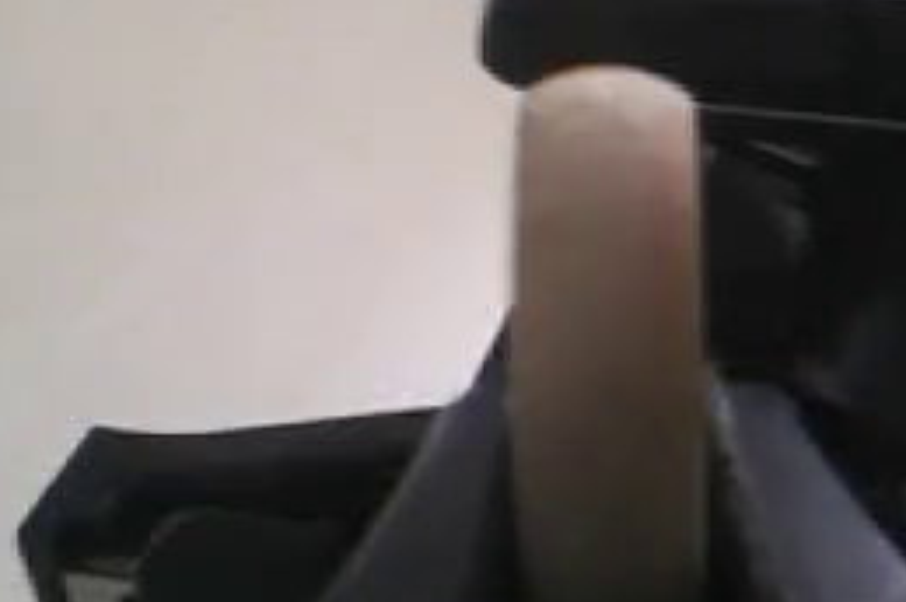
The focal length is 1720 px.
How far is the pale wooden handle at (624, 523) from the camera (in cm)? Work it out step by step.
Real size ≈ 1.0 cm
Edges: (515, 523), (708, 523)
Size in the image = 708 - 515 = 193 px
Distance from the camera = focal length × real size / size in the image = 1720 × 1.0 / 193 = 8.9 cm
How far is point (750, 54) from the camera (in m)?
0.198
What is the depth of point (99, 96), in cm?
62.7
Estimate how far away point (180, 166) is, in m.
0.606
